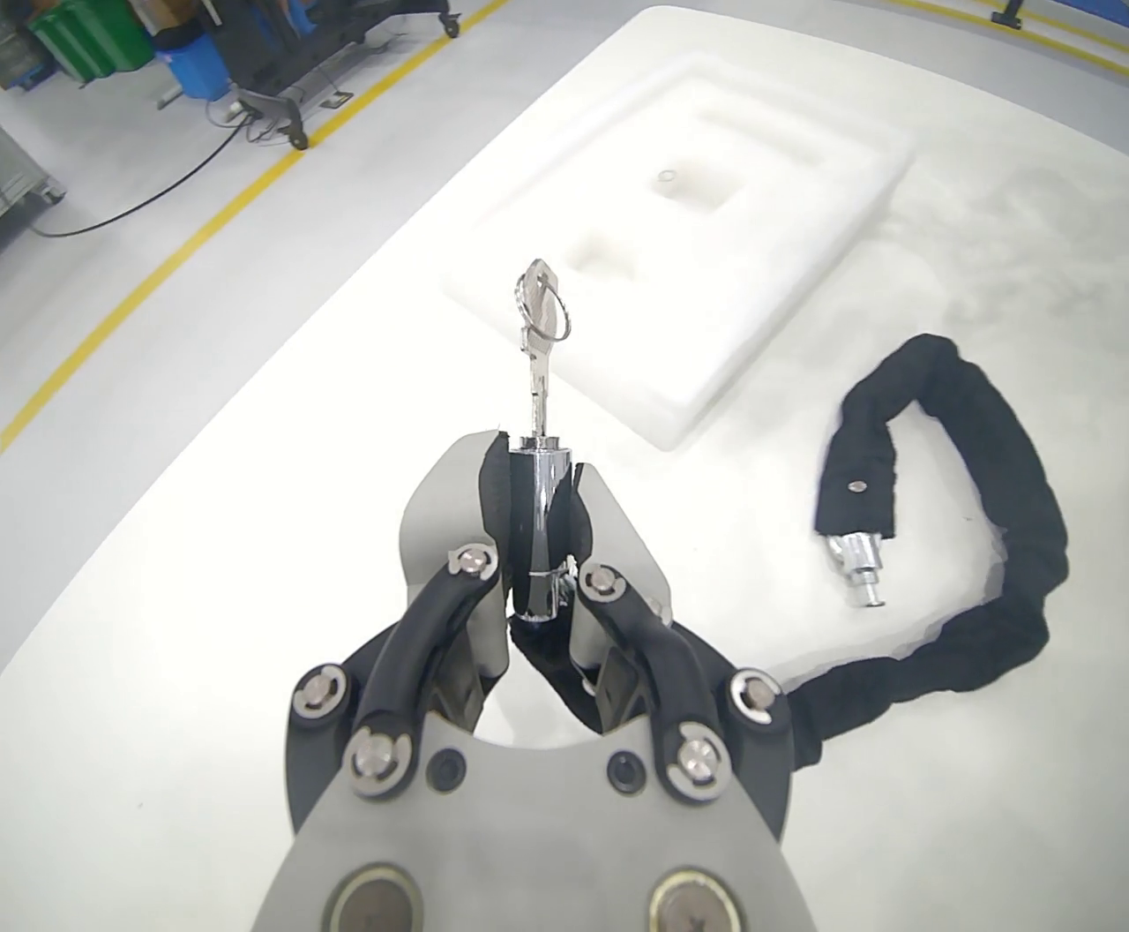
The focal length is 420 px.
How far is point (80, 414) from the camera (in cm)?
116.2
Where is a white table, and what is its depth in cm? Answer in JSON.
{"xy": [221, 529], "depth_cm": 24.3}
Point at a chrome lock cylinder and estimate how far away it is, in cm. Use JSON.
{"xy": [538, 496], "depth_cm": 11.1}
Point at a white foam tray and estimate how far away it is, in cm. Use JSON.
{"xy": [706, 202], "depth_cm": 27.8}
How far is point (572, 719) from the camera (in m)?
0.191
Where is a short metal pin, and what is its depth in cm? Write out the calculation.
Position in the image: (860, 570)
Opposite edges: (852, 534), (856, 598)
Apparent size = sqrt((856 - 852)^2 + (598 - 534)^2) = 64 px
True size: about 3.1 cm
Distance from the camera = focal length * true size / apparent size = 420 * 3.1 / 64 = 20.3 cm
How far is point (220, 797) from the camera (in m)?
0.188
